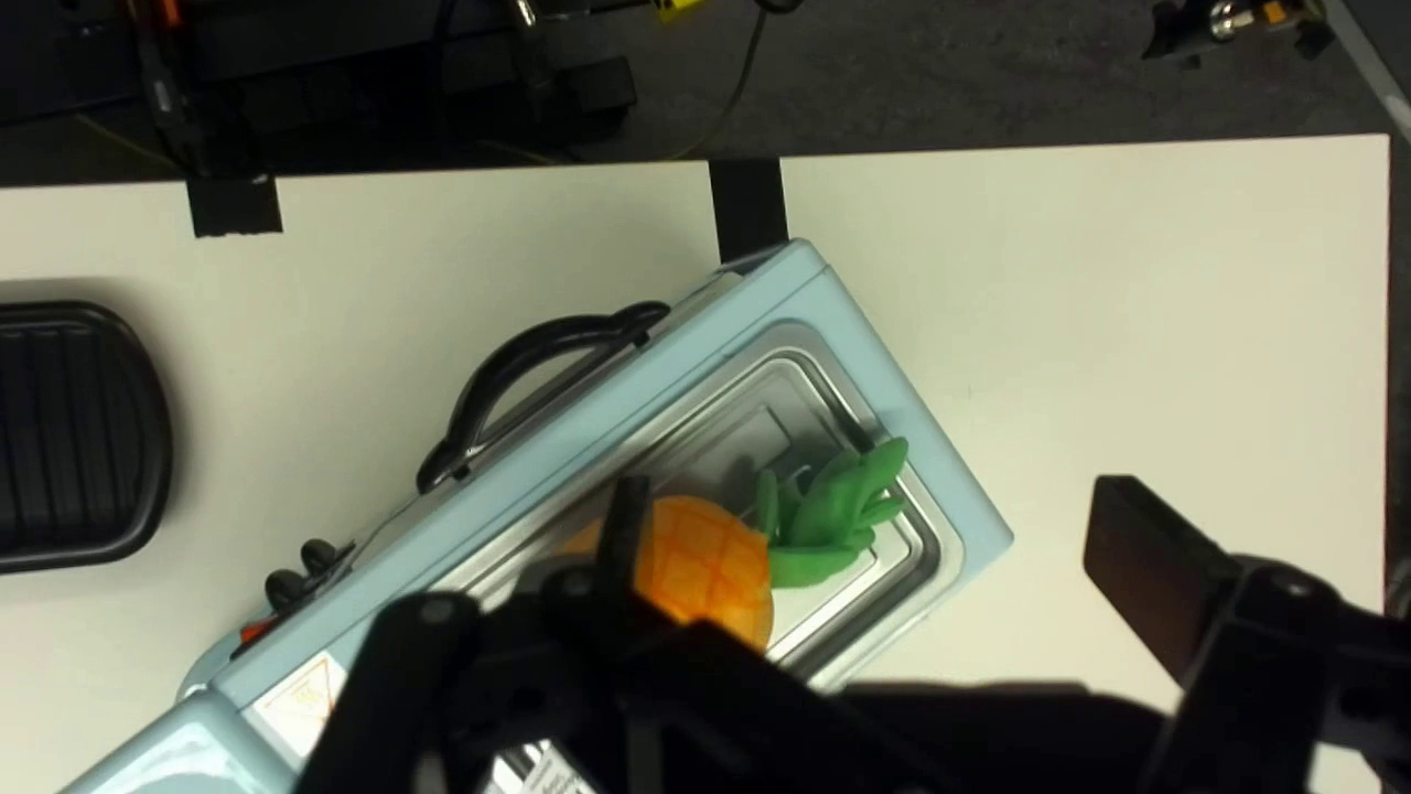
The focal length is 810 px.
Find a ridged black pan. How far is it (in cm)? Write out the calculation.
Pixel: (84, 440)
Endpoints: (87, 302), (87, 565)
Size in pixels = 565 - 302 = 263 px
Actual size ≈ 15.3 cm
Distance = focal length × actual size / size in pixels = 810 × 15.3 / 263 = 47.1 cm
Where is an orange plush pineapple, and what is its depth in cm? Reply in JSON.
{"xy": [711, 561], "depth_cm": 29.4}
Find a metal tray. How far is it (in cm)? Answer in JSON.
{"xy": [740, 424], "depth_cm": 35.7}
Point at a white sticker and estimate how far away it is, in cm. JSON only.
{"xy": [299, 703], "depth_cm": 33.1}
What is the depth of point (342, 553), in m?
0.421
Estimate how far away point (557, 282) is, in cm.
53.2
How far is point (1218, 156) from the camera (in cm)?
61.2
